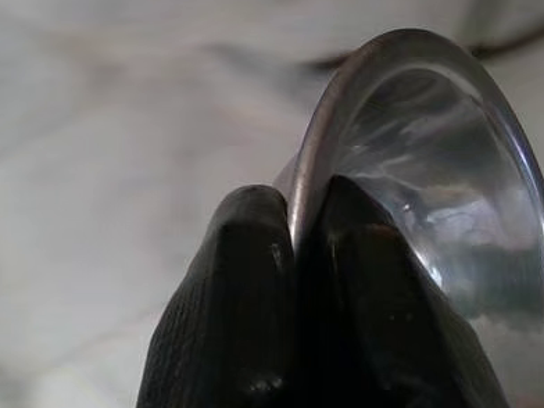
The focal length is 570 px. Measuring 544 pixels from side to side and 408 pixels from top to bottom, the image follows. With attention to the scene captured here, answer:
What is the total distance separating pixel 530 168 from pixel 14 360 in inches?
31.07

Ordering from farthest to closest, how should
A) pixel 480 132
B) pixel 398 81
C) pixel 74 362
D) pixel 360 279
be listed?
pixel 74 362 → pixel 480 132 → pixel 398 81 → pixel 360 279

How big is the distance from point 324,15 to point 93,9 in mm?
376

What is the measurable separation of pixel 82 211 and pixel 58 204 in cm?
3.8

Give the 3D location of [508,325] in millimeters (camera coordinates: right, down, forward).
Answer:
(71, 36, 174)

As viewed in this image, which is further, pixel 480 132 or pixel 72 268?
pixel 72 268

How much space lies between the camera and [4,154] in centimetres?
83.9

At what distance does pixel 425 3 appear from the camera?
2.771ft

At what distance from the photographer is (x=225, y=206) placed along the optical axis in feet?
0.264

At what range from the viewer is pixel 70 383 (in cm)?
77.2

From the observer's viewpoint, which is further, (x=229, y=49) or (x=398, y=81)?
(x=229, y=49)

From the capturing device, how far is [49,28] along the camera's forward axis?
2.922ft

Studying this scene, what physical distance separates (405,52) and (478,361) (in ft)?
0.243

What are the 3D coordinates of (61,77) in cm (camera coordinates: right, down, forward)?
(-33.2, -20.0, 86.4)

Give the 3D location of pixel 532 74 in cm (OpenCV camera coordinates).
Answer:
(38.5, -19.3, 83.1)

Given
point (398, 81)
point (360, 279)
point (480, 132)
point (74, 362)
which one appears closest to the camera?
point (360, 279)

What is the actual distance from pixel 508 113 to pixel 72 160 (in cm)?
76.5

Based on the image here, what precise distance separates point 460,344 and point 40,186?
0.844m

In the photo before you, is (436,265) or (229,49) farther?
(229,49)

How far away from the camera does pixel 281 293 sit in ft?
0.209

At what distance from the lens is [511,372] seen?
0.172m

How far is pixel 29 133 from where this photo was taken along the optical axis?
844 mm

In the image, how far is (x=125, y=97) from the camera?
84.6cm
